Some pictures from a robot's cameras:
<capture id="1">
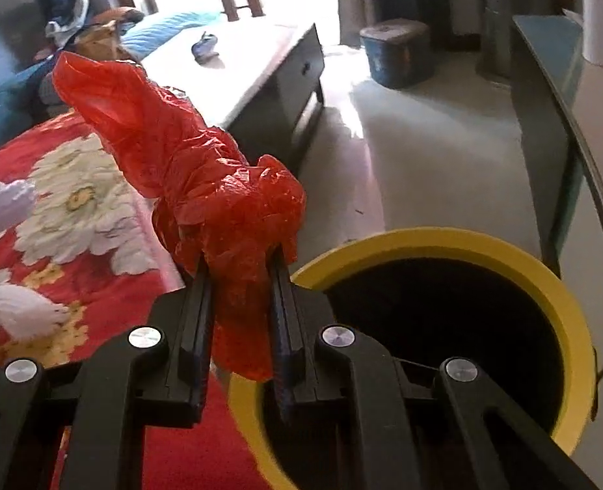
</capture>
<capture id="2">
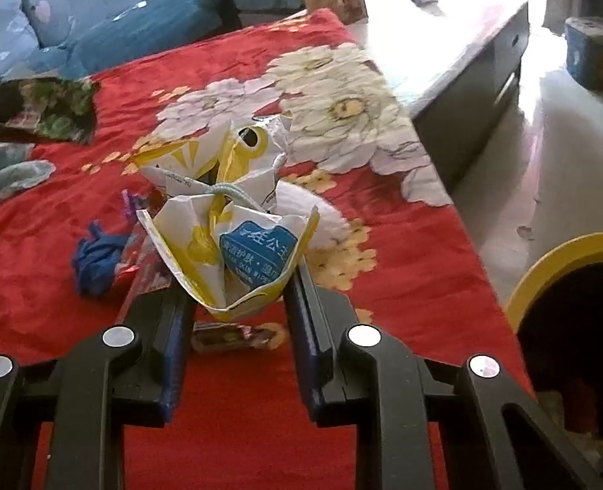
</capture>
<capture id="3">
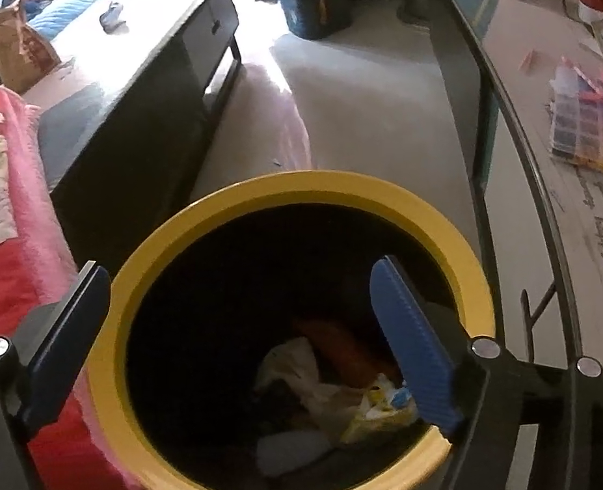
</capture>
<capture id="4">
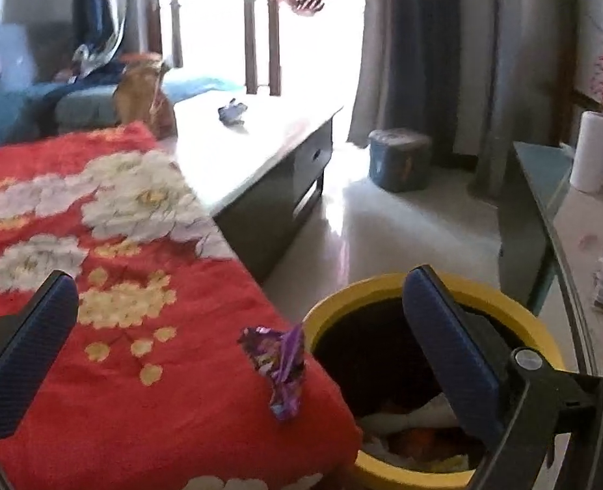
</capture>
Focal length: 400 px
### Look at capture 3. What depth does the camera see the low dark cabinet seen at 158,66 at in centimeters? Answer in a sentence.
Along the camera's viewing axis, the low dark cabinet seen at 158,66 is 84.9 centimeters out.

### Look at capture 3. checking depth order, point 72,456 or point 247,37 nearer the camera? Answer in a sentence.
Of point 72,456 and point 247,37, the camera is closer to point 72,456.

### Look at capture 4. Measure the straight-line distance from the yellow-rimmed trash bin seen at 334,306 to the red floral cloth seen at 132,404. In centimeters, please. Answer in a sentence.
Taking depth into account, the yellow-rimmed trash bin seen at 334,306 and the red floral cloth seen at 132,404 are 23.8 centimeters apart.

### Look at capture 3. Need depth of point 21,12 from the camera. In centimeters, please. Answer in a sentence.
The estimated depth of point 21,12 from the camera is 79.0 centimeters.

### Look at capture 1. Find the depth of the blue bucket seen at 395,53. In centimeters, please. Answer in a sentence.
The camera depth at the blue bucket seen at 395,53 is 156.2 centimeters.

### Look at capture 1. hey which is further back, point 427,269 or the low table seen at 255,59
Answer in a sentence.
Of point 427,269 and the low table seen at 255,59, the more distant from the viewpoint is the low table seen at 255,59.

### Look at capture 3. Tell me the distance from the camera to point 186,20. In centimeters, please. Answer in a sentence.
The camera sees point 186,20 at a depth of 96.7 centimeters.

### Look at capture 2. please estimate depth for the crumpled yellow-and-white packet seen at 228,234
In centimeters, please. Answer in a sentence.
Seen from the camera, the crumpled yellow-and-white packet seen at 228,234 lies at a depth of 10.5 centimeters.

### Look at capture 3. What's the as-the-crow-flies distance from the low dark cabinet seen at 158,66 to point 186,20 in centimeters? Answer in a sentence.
The straight-line distance between the low dark cabinet seen at 158,66 and point 186,20 is 23.5 centimeters.

